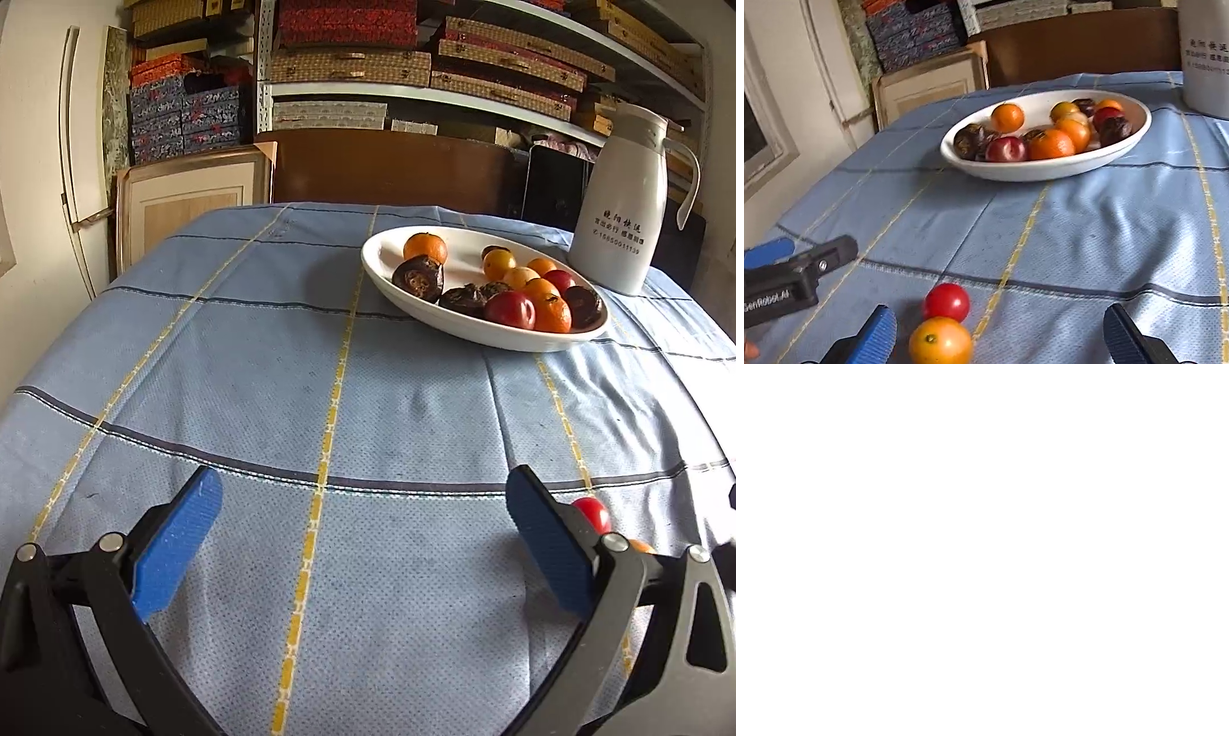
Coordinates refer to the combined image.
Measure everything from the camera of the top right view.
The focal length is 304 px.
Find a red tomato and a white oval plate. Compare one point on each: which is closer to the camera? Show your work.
Red tomato: pixel (946, 301), depth ≈ 18.1 cm
White oval plate: pixel (1048, 173), depth ≈ 26.7 cm
Comparison: 18.1 < 26.7
Closer to the camera: red tomato
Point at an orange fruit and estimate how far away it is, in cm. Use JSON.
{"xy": [941, 346], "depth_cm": 15.0}
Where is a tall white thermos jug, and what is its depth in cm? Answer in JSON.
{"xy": [1220, 38], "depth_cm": 26.6}
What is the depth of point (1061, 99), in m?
0.439
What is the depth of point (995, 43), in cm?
112.2
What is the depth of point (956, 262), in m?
0.243
